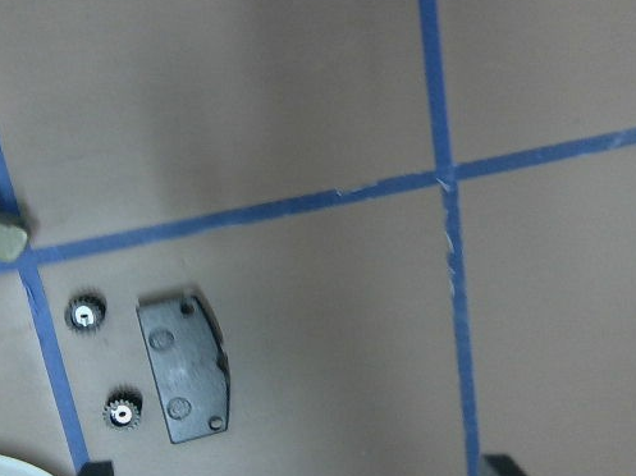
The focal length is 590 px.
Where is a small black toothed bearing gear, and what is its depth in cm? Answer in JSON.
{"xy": [86, 309], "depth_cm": 37.3}
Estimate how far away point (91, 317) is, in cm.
37.6
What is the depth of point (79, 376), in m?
0.399
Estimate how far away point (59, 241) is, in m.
0.374
